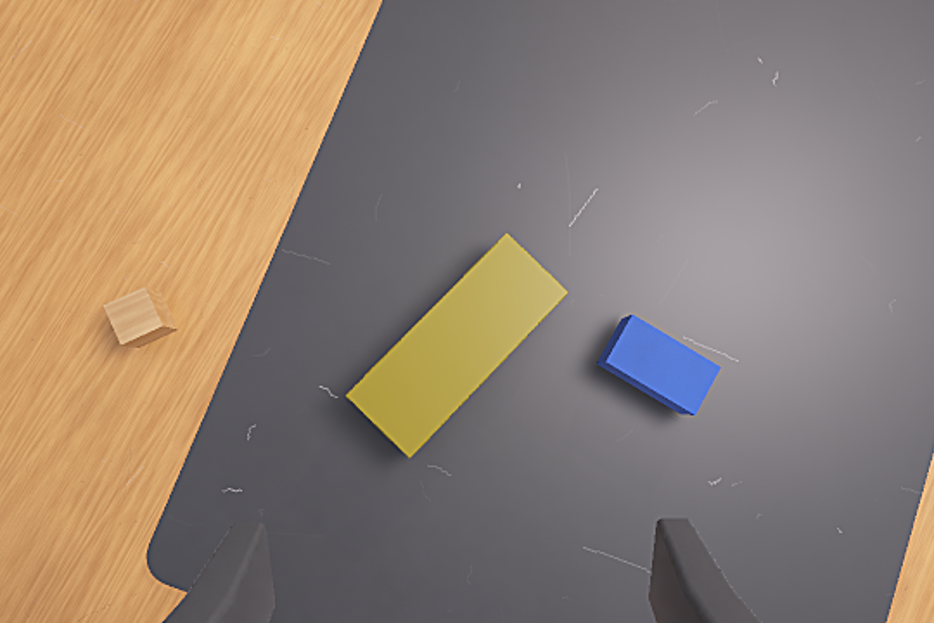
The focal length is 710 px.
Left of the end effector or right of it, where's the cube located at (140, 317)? Left.
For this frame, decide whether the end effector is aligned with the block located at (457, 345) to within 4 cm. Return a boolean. False
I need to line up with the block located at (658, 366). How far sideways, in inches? Right by 4.2 in.
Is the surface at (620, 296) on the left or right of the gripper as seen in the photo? Right.
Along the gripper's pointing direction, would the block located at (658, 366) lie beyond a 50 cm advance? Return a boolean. False
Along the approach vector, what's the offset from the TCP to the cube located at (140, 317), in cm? 24.4 cm.
